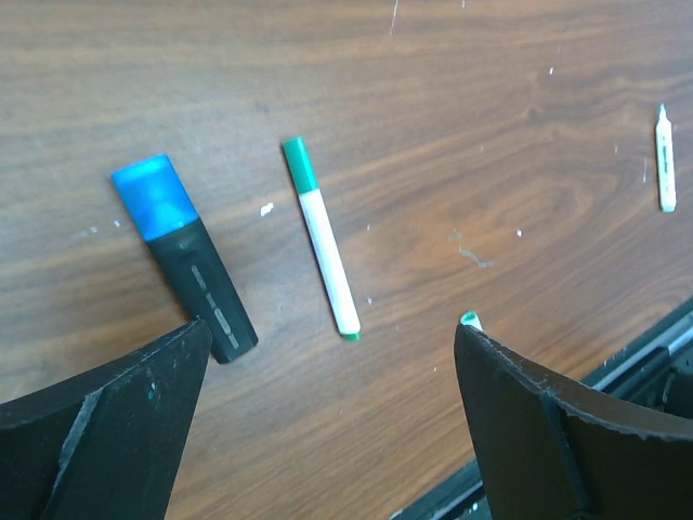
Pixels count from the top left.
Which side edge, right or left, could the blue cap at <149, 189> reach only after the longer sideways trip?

right

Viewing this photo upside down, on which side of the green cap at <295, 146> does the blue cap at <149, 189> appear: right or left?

right

